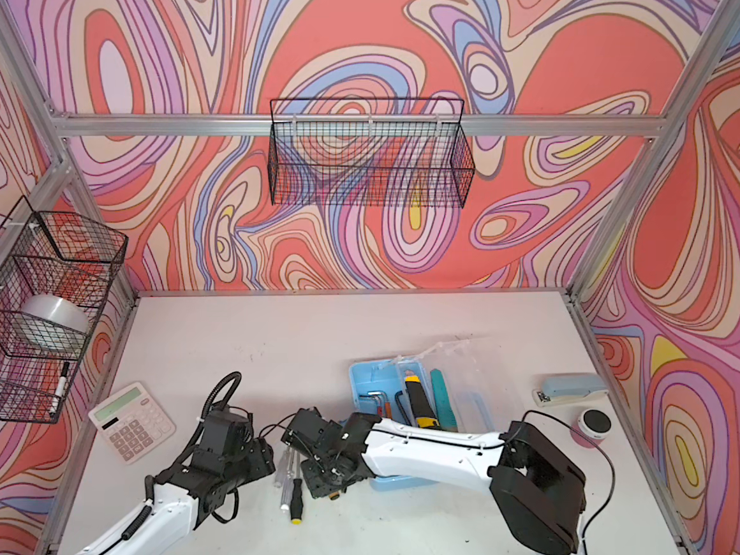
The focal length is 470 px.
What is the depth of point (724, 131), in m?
0.82
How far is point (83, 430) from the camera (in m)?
1.03
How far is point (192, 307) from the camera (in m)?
1.27
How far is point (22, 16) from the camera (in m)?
0.79
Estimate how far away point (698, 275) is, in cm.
85.7
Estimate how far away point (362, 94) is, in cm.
90.9
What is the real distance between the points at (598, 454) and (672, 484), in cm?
57.8
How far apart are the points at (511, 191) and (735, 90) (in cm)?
39.8
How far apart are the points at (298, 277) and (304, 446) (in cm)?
65.4
